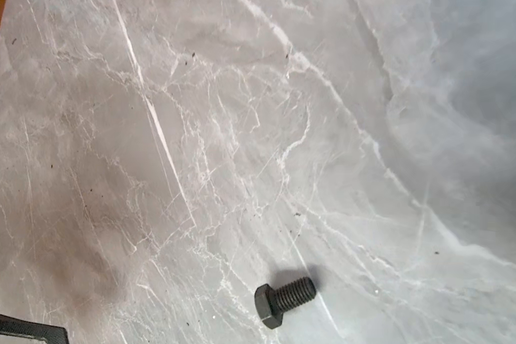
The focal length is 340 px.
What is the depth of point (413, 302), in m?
0.17
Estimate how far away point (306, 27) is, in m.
0.23
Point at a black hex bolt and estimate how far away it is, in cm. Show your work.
Location: (273, 300)
Endpoints: (258, 315), (306, 276)
Apparent size = √((306 − 258)² + (315 − 276)²) = 62 px
Real size ≈ 3.5 cm
Depth = focal length × real size ÷ apparent size = 340 × 3.5 ÷ 62 = 19.2 cm
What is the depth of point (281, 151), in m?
0.23
